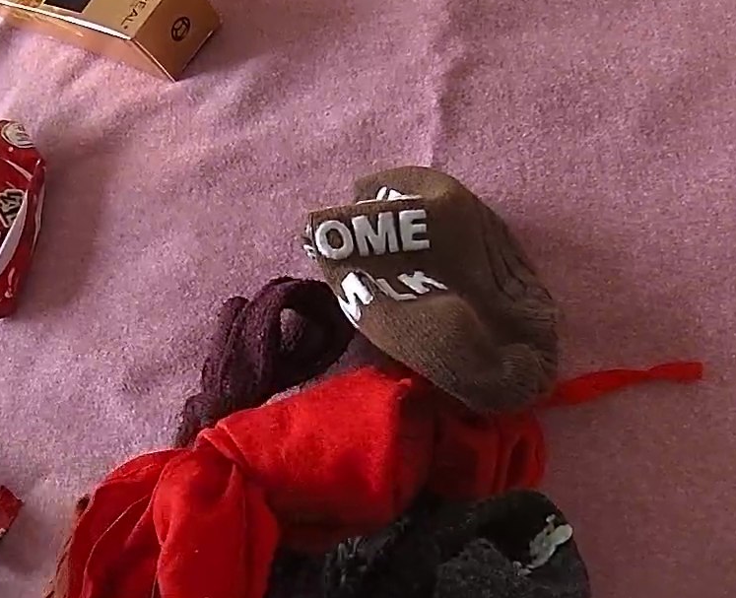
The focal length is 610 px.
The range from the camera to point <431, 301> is 5.5 inches.
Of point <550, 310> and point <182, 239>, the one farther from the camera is point <182, 239>.
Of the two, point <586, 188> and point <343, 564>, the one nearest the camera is point <343, 564>.
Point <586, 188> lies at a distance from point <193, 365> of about 5.5 inches.
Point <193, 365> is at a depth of 7.5 inches.
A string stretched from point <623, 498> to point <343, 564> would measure 3.6 inches.
